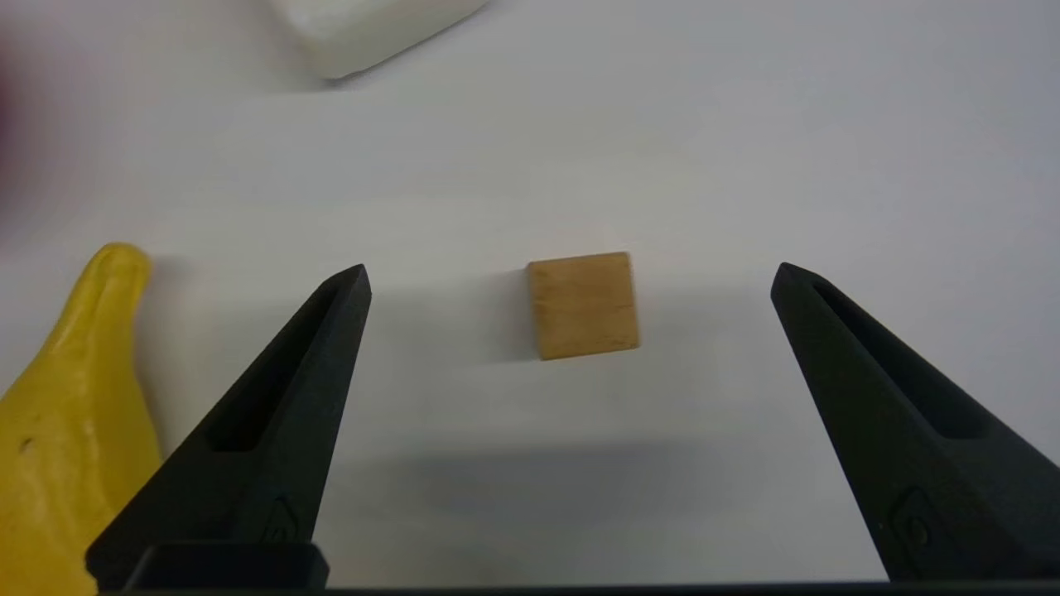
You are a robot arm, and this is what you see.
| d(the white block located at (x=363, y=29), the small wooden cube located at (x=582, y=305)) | 10.4 centimeters |
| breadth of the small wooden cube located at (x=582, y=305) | 2.9 centimeters |
